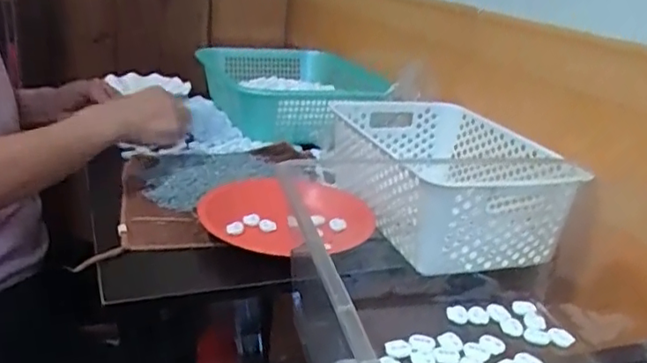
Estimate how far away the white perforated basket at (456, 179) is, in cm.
76.4
